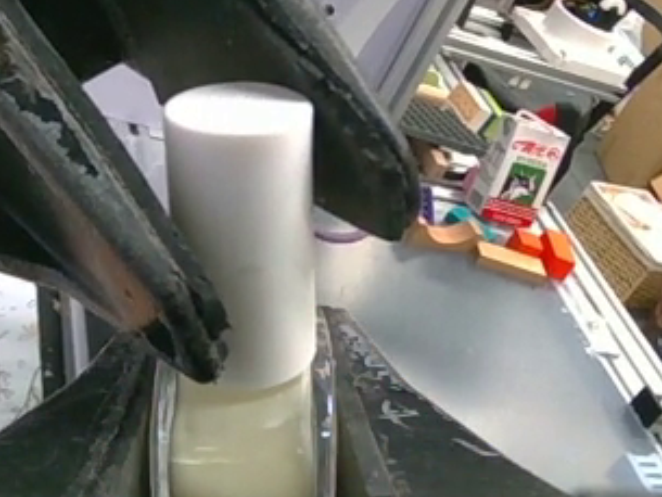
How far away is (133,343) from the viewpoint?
0.125 m

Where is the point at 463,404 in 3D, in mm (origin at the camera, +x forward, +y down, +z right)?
(763, 124, 104)

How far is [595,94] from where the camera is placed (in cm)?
151.8

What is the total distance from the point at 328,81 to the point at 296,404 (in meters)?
0.036

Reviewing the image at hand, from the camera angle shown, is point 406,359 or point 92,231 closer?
point 92,231

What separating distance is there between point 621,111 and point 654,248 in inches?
32.28

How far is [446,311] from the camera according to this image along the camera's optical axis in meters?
0.854

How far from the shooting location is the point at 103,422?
9.7 centimetres

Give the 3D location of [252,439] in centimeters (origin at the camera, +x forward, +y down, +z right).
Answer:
(10.2, 2.1, -0.9)

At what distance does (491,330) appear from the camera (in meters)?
0.861

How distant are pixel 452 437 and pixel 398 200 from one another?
2.6 centimetres

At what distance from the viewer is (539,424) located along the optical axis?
78.8 centimetres

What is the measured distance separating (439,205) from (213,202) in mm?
911

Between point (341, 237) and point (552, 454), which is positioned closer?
point (552, 454)

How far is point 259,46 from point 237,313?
0.101ft

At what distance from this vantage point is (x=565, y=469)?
75.7cm

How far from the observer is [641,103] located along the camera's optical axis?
3351 millimetres

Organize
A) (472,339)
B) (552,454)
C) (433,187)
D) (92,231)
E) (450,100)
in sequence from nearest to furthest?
1. (92,231)
2. (552,454)
3. (472,339)
4. (433,187)
5. (450,100)

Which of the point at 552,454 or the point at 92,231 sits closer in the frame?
the point at 92,231

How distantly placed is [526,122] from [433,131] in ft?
0.427

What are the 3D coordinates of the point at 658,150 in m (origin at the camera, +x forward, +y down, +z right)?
(3.226, -0.334, 1.099)

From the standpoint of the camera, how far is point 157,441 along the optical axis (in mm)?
109

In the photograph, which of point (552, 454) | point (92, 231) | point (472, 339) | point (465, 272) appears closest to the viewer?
point (92, 231)
